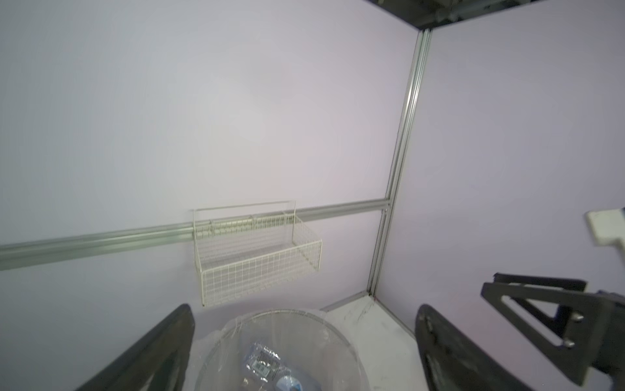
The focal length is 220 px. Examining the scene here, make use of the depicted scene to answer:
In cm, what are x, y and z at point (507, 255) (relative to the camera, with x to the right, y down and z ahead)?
(53.9, 15.8, 58.9)

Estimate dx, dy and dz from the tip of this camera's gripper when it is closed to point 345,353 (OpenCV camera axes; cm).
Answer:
(7.1, 22.0, 30.1)

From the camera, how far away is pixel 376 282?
97.5 cm

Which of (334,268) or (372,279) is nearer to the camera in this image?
(334,268)

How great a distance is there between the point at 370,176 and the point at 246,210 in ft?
1.497

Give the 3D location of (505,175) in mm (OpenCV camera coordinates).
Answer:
(525, -41, 579)

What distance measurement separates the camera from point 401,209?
2.802ft

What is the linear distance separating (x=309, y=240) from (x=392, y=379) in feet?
1.434

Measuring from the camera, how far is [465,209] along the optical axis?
663 mm

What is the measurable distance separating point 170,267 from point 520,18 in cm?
101.0

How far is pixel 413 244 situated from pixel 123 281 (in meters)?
0.867

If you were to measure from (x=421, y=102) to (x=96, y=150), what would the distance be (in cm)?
87.9

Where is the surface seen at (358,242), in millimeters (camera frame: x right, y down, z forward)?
(204, 184, 866)

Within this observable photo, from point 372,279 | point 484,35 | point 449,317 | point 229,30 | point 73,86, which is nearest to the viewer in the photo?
point 73,86

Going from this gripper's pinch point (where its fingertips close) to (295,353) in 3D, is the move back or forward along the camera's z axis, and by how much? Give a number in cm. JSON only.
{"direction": "forward", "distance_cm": 37.4}

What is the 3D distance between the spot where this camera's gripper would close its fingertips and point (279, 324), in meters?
0.422

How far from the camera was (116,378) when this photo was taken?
0.059 meters

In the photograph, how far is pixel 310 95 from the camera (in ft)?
1.898

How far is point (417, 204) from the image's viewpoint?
2.614 feet

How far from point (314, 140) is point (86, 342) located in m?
0.684

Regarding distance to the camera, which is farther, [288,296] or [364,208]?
[364,208]

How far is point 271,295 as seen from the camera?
0.712 meters

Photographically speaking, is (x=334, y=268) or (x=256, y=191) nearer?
(x=256, y=191)

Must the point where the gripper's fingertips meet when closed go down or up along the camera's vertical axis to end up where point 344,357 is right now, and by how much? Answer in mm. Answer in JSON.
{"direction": "down", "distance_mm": 226}

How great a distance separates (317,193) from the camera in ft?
2.250

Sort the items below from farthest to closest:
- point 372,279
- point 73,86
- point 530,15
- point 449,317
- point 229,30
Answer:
point 372,279, point 449,317, point 530,15, point 229,30, point 73,86

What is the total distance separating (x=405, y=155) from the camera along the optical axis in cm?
82.0
